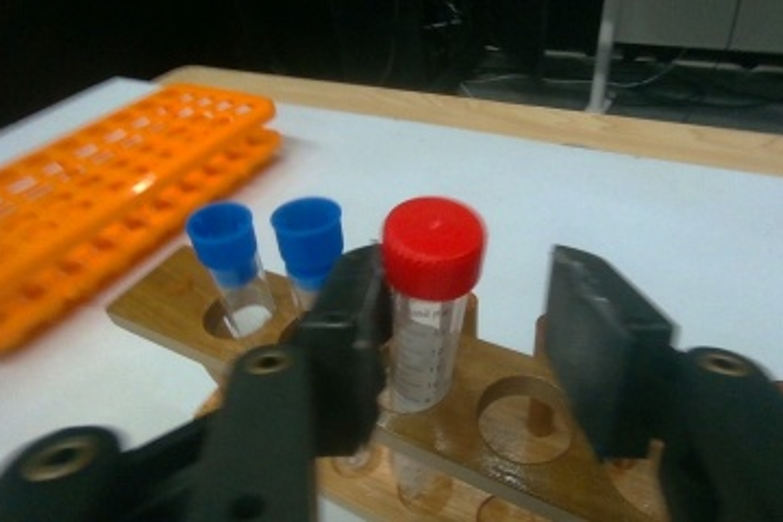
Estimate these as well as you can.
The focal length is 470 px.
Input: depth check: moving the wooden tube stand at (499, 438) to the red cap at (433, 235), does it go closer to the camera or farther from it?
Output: Closer.
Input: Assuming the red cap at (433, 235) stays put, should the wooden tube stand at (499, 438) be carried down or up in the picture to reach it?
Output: Up.
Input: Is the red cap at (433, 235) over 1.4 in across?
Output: No.
